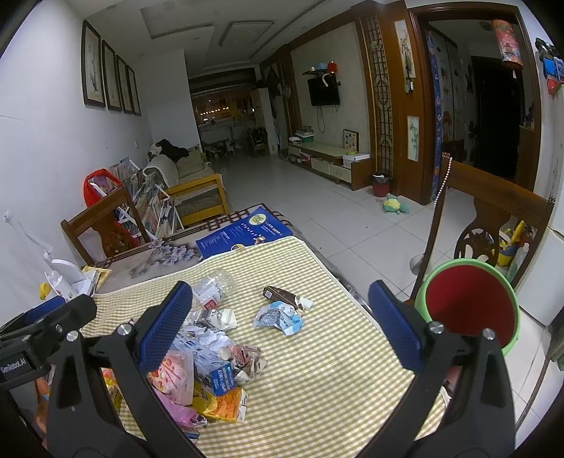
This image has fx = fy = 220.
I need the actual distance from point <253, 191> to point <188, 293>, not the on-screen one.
3008 mm
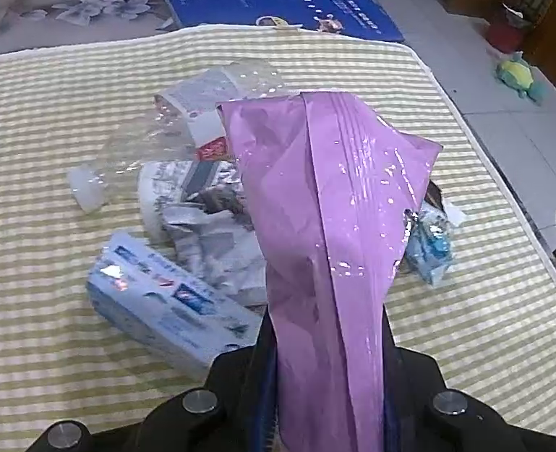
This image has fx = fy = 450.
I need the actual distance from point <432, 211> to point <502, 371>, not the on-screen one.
128 mm
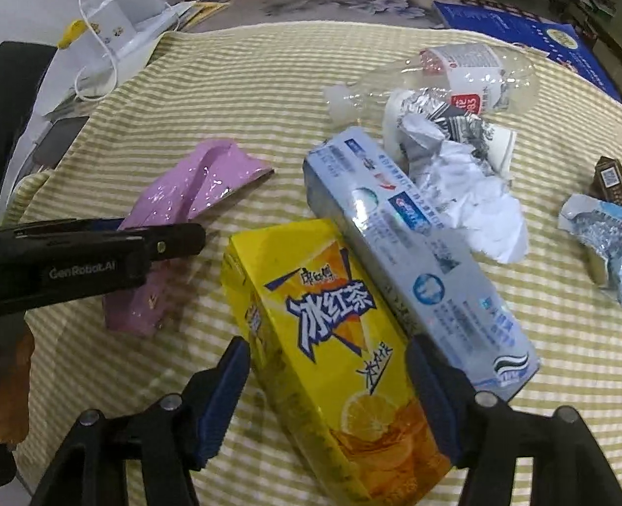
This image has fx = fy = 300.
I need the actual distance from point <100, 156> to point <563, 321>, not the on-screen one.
431 mm
